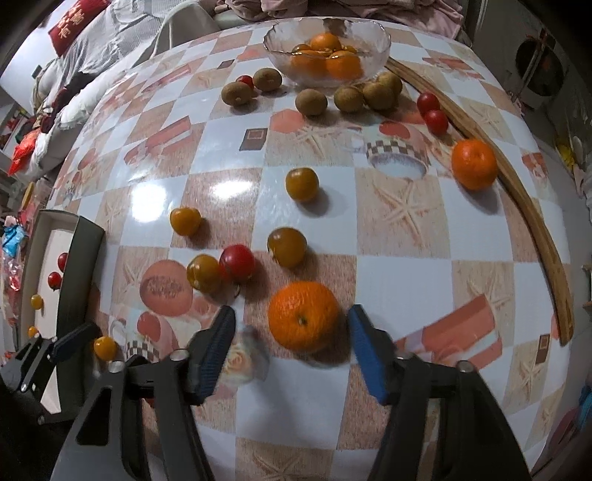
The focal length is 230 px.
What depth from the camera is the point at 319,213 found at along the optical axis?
5.61 inches

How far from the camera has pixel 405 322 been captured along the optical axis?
4.63 inches

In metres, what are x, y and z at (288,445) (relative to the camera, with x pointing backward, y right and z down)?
(-0.107, -0.001, 0.123)

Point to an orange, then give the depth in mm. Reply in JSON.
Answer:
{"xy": [303, 320], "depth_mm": 99}

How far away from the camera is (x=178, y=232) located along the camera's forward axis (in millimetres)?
142

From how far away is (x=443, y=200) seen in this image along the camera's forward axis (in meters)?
0.132

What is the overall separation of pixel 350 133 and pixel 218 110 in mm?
131

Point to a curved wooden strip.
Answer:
(533,218)

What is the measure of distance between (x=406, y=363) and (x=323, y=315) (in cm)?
4.3

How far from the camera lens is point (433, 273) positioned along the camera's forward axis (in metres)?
0.122

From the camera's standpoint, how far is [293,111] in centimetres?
17.1

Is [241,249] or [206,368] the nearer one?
[206,368]

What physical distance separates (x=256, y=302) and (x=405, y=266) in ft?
0.307

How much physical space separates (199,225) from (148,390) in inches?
4.64

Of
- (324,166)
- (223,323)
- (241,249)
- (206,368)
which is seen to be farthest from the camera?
(324,166)

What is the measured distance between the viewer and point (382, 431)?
0.329ft

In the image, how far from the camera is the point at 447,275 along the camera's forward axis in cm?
12.0

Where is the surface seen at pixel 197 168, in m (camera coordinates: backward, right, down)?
(-0.169, -0.077, -0.069)
